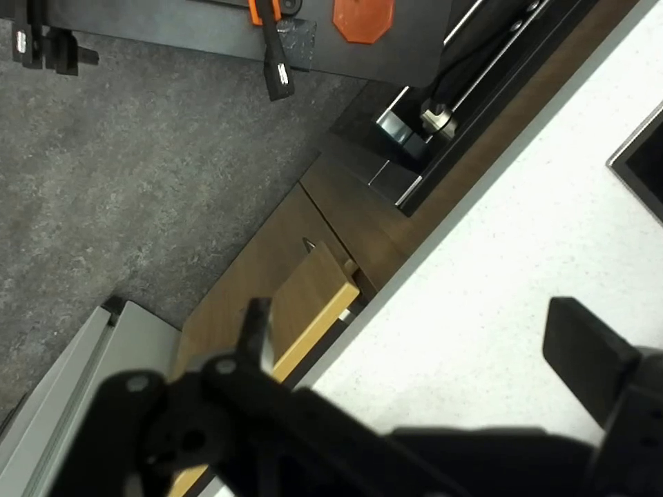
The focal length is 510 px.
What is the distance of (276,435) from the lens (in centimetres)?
8.9

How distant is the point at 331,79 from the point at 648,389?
1243mm

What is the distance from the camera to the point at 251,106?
4.084ft

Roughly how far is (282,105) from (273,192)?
0.721ft

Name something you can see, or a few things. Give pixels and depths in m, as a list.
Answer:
- drawer (311, 296): 0.551 m

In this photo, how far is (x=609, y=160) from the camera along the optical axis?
46.0 centimetres

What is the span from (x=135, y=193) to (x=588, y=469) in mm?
1303

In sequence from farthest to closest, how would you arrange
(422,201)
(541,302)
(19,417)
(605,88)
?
(19,417) → (422,201) → (541,302) → (605,88)

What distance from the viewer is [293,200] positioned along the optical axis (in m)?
1.11

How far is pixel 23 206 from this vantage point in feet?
4.02

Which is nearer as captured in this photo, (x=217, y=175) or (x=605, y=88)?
(x=605, y=88)

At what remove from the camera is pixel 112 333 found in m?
1.12

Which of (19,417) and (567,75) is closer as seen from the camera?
(567,75)

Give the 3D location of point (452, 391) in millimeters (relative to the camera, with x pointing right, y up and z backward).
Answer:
(122, -144, -516)

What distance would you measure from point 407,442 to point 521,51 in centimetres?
65.1

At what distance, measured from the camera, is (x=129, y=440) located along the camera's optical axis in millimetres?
90

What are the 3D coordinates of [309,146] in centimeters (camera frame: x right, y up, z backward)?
(-5.8, 26.2, -129.9)

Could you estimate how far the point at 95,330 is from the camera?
43.43 inches
